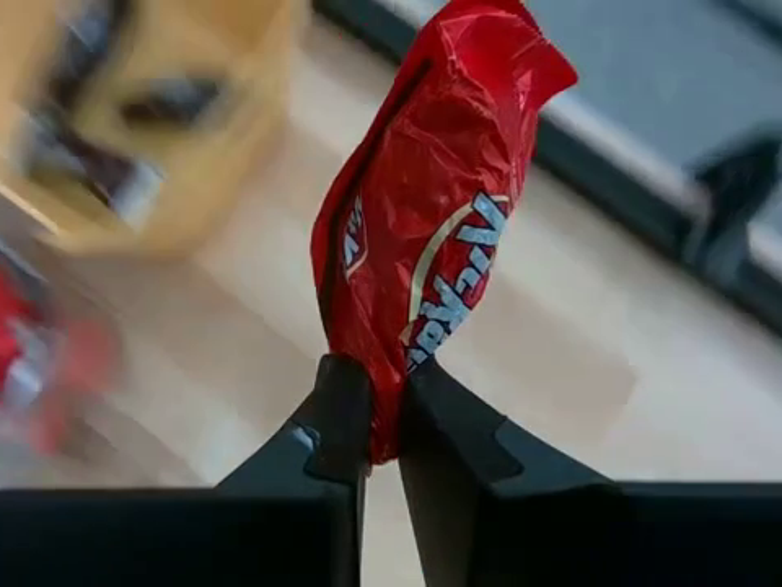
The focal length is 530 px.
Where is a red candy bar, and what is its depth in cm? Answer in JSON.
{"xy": [424, 194], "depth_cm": 8.6}
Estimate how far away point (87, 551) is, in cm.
3.4
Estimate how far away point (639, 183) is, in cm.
24.8
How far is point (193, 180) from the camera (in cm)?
22.8
